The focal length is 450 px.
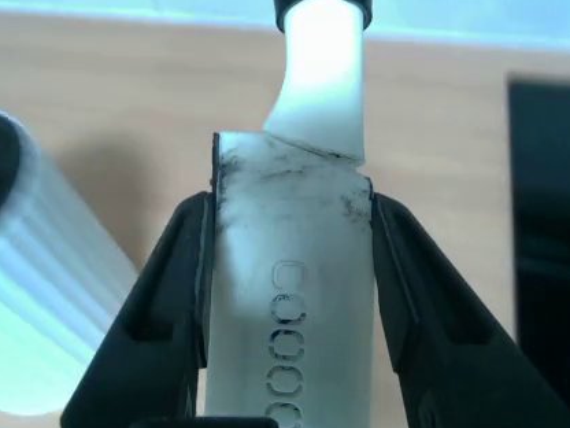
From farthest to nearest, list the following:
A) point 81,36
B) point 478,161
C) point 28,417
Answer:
1. point 81,36
2. point 478,161
3. point 28,417

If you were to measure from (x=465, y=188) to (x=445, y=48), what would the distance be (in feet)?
0.64

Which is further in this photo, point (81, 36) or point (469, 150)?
point (81, 36)

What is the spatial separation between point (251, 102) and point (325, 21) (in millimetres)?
411

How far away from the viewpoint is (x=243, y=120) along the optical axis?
1.771 ft

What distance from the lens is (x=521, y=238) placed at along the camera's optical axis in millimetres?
414

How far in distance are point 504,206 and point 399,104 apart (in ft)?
0.55

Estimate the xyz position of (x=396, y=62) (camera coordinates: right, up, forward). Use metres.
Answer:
(0.134, 0.184, 0.554)

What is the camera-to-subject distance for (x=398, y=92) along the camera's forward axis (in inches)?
20.99

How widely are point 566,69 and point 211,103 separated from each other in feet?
1.34

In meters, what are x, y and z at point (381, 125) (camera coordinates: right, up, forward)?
(0.108, 0.100, 0.515)

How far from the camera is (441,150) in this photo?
0.49 meters

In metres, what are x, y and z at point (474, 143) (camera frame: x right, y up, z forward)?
(0.200, 0.075, 0.486)

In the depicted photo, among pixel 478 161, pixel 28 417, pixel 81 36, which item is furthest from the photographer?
pixel 81 36

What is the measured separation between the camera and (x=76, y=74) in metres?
0.63

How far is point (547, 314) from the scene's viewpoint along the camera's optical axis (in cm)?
37.3

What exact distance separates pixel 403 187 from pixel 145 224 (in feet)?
0.89

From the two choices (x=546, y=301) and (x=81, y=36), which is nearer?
(x=546, y=301)

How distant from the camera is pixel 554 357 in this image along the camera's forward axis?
13.92 inches

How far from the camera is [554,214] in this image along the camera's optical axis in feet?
1.38

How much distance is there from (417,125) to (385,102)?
0.05 meters

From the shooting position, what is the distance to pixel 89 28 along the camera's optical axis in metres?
0.66
